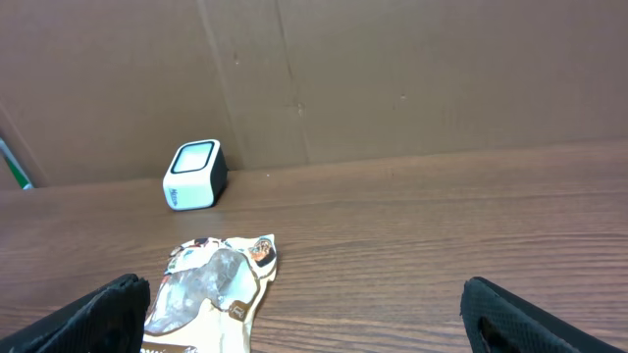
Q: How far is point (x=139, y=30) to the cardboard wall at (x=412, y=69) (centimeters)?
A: 52.1 cm.
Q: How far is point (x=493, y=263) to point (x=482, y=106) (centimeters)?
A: 32.0 cm.
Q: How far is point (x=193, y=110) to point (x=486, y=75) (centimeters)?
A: 55.6 cm.
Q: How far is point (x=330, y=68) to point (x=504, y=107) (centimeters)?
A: 30.8 cm.
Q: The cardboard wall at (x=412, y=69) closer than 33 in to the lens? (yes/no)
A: Yes.
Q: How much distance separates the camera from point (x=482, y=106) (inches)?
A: 21.6 in.
